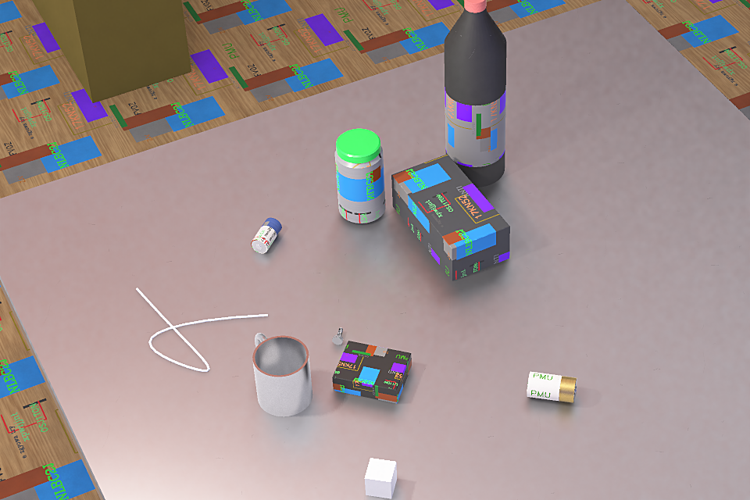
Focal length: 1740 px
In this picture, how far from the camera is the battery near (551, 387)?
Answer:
2.24 meters.
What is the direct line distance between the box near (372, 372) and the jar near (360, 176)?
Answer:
0.32 meters.
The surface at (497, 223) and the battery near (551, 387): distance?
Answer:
0.29 meters.
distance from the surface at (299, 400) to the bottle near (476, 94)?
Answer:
0.52 meters.
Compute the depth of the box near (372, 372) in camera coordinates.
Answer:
2.27 meters.
